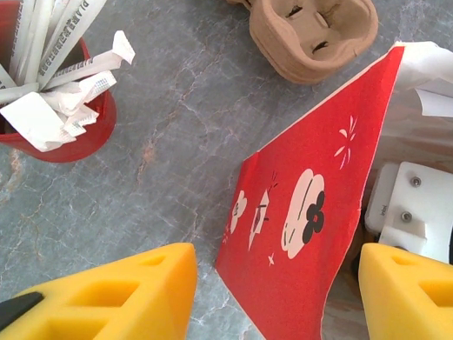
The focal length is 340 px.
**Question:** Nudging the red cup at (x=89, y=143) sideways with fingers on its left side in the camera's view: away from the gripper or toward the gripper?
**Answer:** Toward the gripper.

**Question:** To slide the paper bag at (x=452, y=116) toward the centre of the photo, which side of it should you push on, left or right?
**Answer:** Right.

